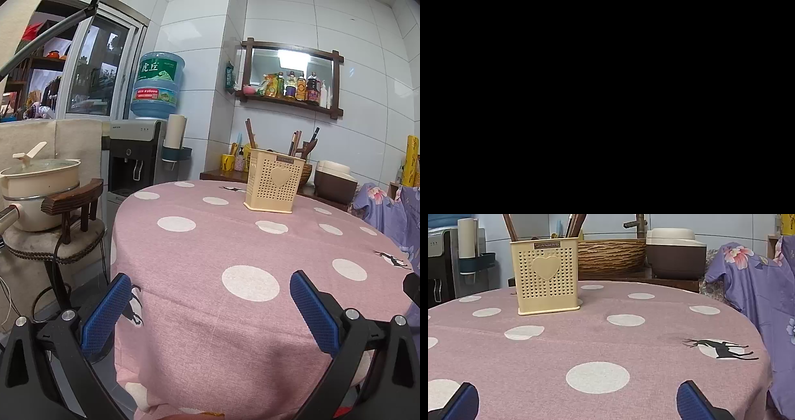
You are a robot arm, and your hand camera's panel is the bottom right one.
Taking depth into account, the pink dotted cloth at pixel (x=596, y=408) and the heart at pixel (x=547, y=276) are 13.2 in apart.
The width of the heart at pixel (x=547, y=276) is 2.1 in.
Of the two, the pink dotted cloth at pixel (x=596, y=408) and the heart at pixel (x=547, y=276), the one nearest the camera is the pink dotted cloth.
